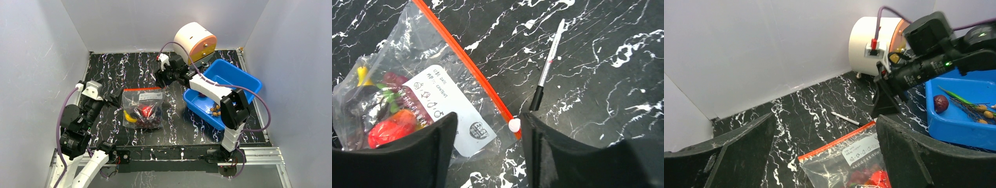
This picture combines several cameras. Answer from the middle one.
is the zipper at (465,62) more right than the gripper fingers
No.
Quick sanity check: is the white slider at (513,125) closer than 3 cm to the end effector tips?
No.
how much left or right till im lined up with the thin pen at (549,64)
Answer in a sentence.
The lateral move that lines the hand up with the thin pen at (549,64) is 9.5 cm right.
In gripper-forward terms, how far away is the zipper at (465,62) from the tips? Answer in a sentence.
Counting only the direction the gripper points, the zipper at (465,62) is ahead of the jaw tips by 10.7 cm.
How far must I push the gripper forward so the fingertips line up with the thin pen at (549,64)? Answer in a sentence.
Projected onto the approach axis, the distance from the fingertips to the thin pen at (549,64) comes to 13.3 cm.
